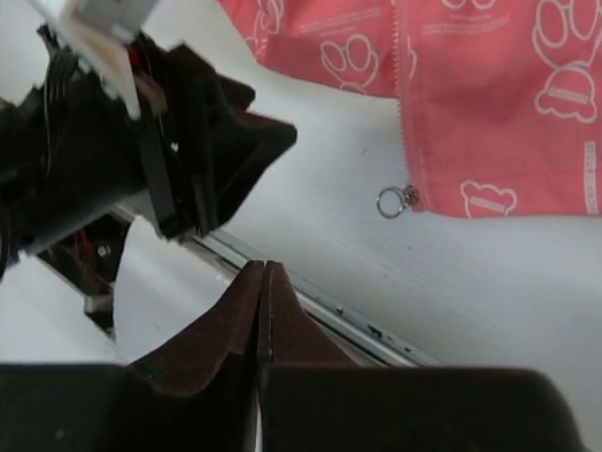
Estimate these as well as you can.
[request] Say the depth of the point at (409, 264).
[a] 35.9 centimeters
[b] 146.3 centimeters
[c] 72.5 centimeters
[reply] a
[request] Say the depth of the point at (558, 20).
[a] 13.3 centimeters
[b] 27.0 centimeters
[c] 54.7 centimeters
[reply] b
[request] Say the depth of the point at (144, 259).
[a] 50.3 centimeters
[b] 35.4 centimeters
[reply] a
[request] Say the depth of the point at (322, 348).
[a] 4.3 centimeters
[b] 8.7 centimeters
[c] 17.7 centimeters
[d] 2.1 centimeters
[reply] b
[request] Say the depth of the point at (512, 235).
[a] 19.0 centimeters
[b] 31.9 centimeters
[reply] b
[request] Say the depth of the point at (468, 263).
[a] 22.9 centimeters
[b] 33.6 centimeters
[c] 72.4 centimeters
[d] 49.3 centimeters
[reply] b
